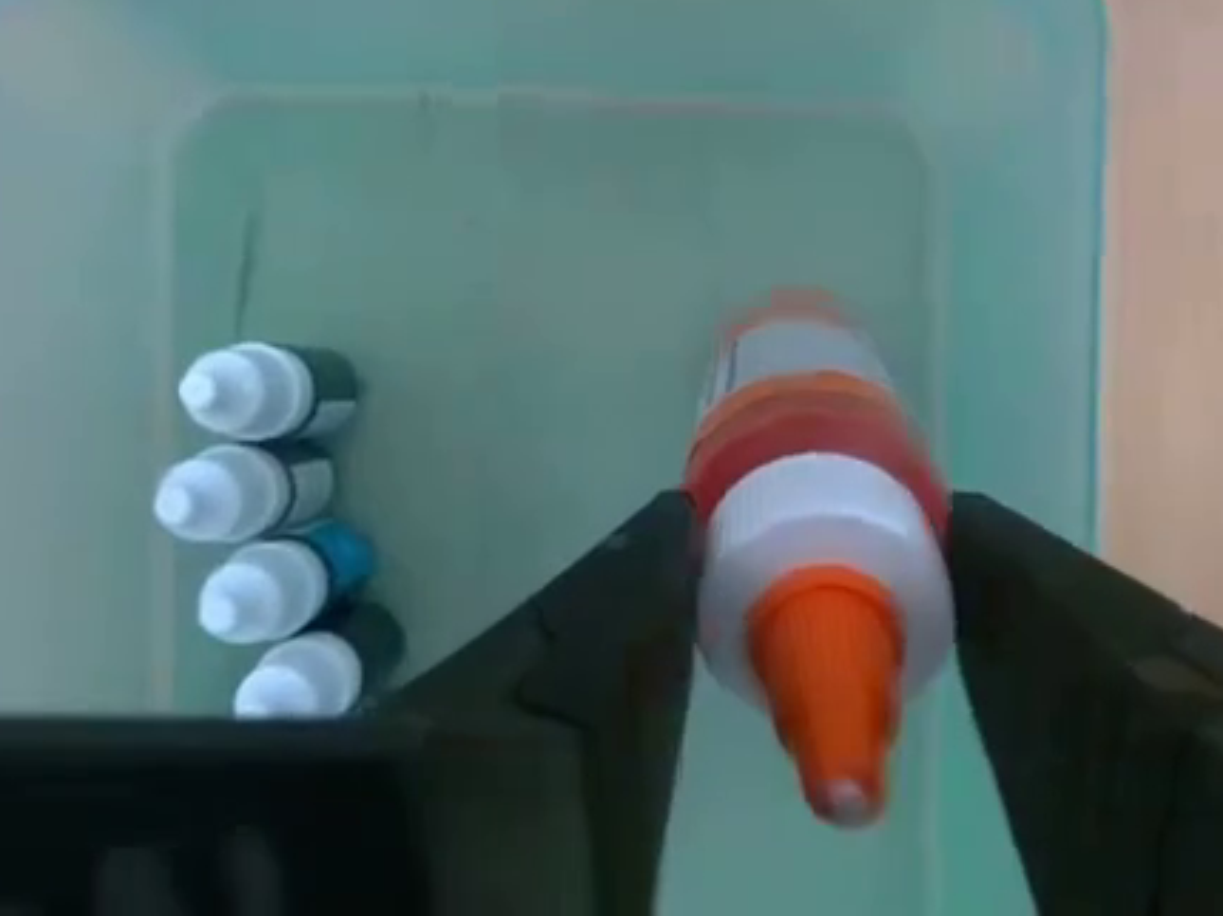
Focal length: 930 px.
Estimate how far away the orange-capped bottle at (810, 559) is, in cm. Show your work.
Actual size ≈ 2.5 cm
Edge pixels: (705, 569), (940, 548)
Apparent size = √((940 − 705)² + (569 − 548)²) = 236 px
Depth = focal length × actual size / apparent size = 930 × 2.5 / 236 = 9.9 cm
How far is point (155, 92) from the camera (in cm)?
19.7
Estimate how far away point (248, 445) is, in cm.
16.8
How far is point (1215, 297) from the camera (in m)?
0.212
